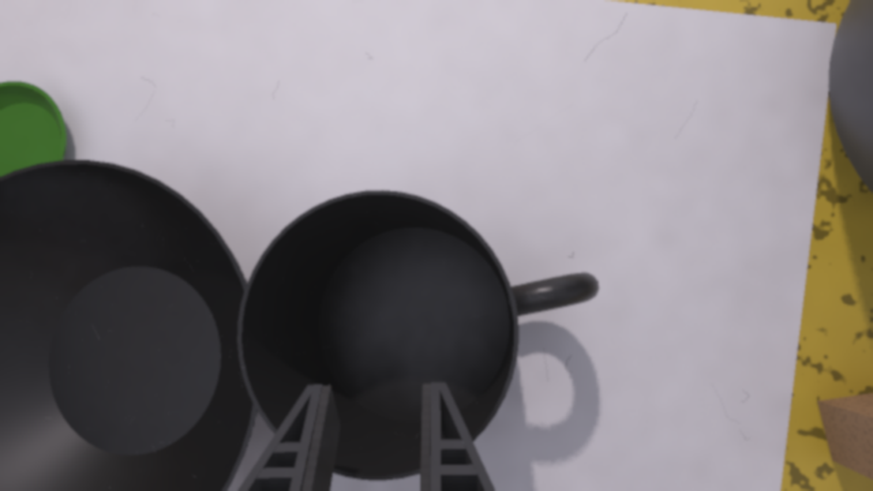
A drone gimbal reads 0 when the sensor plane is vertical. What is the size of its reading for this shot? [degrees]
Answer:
81 degrees
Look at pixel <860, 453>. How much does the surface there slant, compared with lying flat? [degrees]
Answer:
90 degrees
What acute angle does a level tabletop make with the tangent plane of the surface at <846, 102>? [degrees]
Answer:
72 degrees
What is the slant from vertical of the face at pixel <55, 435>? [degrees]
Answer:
51 degrees
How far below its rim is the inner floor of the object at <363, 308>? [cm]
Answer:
6.9 centimeters
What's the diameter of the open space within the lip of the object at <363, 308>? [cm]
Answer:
8.3 centimeters
